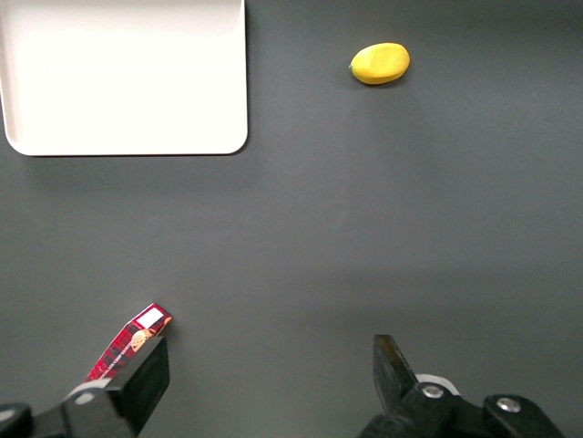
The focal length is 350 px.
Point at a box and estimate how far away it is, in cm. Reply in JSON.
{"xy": [130, 337], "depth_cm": 52.3}
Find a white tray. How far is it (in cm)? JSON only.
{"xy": [127, 83], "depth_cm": 54.5}
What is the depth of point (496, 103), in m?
0.548
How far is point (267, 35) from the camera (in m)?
0.537
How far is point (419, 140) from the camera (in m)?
0.556
